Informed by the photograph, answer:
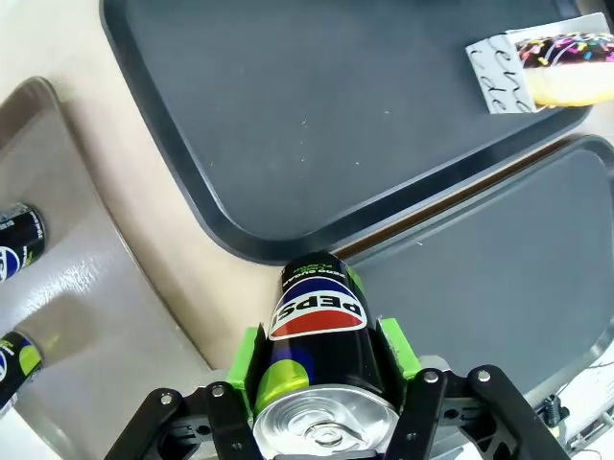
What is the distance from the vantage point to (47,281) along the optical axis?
0.24 meters

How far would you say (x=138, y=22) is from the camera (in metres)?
0.18

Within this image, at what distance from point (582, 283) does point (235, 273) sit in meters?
0.32

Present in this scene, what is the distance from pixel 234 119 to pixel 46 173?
15.5cm

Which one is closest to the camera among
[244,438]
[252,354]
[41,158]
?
[244,438]

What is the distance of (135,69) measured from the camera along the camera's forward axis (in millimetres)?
195

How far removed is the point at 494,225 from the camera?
0.24 m

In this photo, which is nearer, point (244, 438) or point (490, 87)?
point (244, 438)

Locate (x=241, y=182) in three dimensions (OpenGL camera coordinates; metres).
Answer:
(-0.043, 0.034, -0.223)

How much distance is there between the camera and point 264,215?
0.754 ft

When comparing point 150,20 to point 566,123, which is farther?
point 566,123

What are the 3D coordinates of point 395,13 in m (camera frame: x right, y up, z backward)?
(0.058, 0.145, -0.192)

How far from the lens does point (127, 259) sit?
233 mm

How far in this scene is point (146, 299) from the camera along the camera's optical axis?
0.798 ft

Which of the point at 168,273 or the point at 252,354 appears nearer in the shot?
the point at 252,354

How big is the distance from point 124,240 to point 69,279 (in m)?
0.07

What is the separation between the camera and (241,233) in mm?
232

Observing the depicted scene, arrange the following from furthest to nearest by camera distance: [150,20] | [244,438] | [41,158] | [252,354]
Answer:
1. [41,158]
2. [150,20]
3. [252,354]
4. [244,438]

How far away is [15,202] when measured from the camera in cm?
21.5

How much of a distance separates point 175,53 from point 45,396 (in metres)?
0.37

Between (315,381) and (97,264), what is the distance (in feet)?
0.69

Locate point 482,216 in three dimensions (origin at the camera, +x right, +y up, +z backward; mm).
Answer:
(131, 14, -237)

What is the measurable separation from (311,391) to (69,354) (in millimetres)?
278
